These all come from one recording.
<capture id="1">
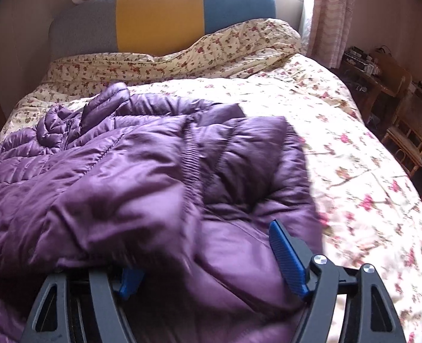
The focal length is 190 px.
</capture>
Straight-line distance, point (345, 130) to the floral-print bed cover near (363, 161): 2.9 inches.
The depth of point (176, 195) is 3.5 inches.
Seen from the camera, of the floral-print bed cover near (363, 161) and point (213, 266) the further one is the floral-print bed cover near (363, 161).
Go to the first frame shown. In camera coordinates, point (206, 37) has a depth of 24.6 inches.
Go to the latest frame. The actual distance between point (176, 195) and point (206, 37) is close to 30.9 inches.
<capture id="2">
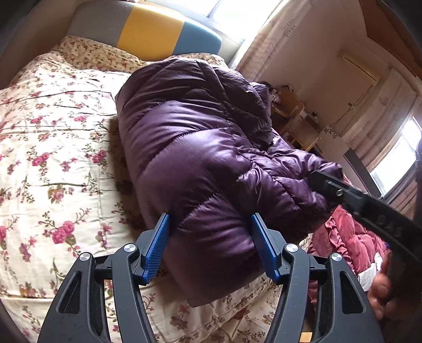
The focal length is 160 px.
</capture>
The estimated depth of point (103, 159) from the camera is 7.8 inches.
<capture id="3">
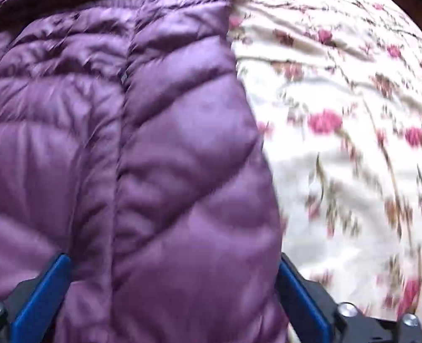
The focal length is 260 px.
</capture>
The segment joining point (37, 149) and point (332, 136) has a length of 7.0 inches.
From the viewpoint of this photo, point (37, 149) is 4.6 inches away.
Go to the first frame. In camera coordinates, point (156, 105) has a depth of 8.2 inches.
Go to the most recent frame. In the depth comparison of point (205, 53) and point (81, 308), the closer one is point (81, 308).
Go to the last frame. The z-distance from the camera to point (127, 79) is 5.8 inches.
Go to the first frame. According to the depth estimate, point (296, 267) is 2.7 inches from the camera.
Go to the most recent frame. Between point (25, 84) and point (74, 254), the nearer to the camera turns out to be point (74, 254).
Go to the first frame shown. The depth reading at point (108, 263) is 2.6 inches.
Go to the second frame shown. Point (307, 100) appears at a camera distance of 91.1 inches.
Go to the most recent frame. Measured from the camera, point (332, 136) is 6.1 inches away.
